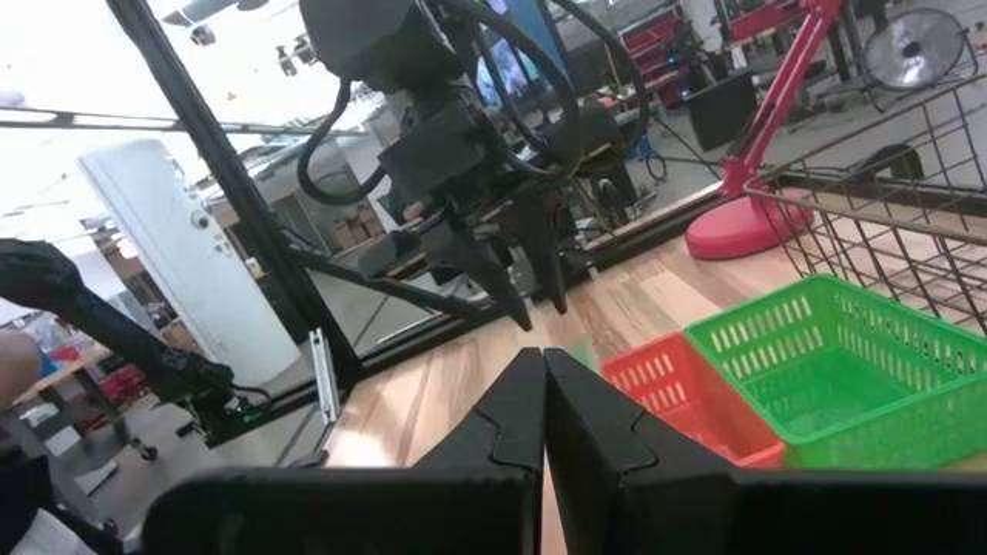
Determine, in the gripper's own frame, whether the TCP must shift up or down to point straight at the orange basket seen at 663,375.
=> Down.
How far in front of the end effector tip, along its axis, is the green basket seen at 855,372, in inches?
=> 7.8 inches.
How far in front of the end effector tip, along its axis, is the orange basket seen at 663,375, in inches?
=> 9.3 inches.
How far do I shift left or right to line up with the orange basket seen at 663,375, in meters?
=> 0.117 meters to the right.
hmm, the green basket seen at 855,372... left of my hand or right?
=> Right.
